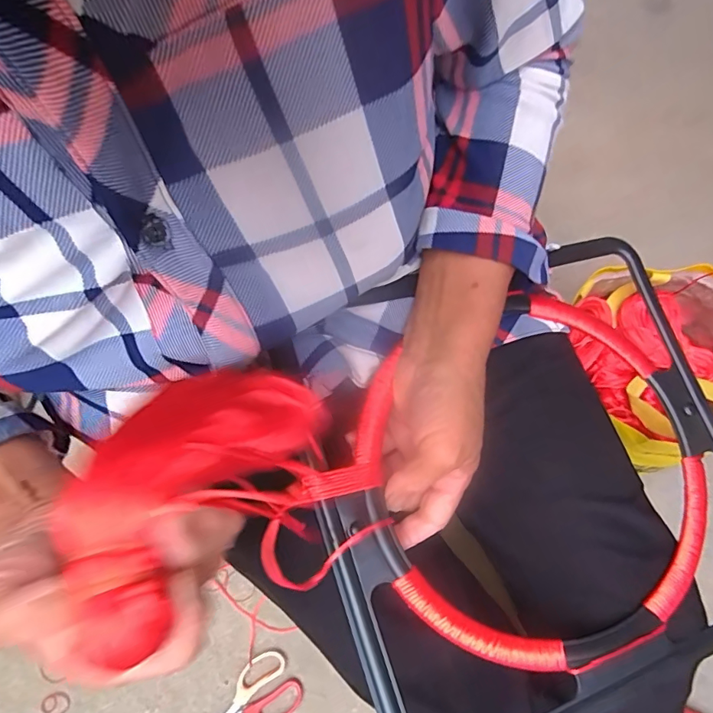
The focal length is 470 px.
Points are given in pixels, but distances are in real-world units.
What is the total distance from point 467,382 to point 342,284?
95mm

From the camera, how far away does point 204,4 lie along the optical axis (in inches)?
7.22

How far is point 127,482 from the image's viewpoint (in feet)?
0.657

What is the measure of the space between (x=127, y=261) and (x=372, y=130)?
127 mm

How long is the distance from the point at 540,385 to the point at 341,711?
1.735 ft

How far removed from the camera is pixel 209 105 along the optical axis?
0.203 meters

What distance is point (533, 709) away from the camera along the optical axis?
14.02 inches

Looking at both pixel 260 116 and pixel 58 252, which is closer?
pixel 260 116

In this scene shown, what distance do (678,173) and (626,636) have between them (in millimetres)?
1299

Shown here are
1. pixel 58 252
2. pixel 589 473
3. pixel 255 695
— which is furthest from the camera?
pixel 255 695

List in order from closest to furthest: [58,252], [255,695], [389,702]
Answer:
[58,252] < [389,702] < [255,695]

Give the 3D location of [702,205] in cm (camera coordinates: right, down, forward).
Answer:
(88.6, -37.8, 111.8)

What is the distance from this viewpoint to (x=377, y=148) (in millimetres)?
229

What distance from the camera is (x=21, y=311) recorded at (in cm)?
24.9

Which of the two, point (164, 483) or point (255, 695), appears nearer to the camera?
point (164, 483)

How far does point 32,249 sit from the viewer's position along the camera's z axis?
231 millimetres

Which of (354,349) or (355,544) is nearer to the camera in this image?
(355,544)

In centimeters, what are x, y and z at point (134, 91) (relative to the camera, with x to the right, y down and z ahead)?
(-7.5, -9.2, 19.3)

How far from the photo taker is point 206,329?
25.9 cm

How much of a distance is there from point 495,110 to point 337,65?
0.481 feet

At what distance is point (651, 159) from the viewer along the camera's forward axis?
123.3 centimetres

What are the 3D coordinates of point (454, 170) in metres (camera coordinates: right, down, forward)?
(0.068, -0.118, 0.316)

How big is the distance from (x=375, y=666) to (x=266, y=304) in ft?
0.731
